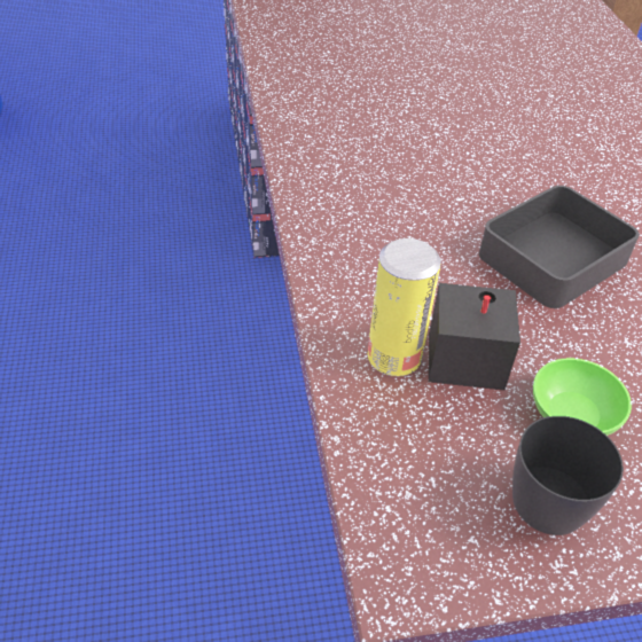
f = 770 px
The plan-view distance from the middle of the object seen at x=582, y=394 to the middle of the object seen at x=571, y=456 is 10.5 centimetres.
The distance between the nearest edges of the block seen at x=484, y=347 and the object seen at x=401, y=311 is 0.7 centimetres.
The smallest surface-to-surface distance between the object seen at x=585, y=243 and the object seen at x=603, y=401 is 9.6 centimetres.
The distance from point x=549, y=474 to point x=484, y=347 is 12.3 centimetres.
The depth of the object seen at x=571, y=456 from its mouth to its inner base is 6.2 centimetres.
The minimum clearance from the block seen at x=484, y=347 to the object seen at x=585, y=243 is 7.3 centimetres.
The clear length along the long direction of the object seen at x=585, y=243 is 13.3 centimetres.
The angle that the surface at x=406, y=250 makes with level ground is 0 degrees.
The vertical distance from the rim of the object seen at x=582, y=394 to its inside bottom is 2.6 centimetres.
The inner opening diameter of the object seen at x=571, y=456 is 7.8 centimetres.
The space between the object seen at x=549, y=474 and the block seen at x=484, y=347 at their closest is 8.2 centimetres.
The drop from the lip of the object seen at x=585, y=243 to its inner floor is 3.8 centimetres.
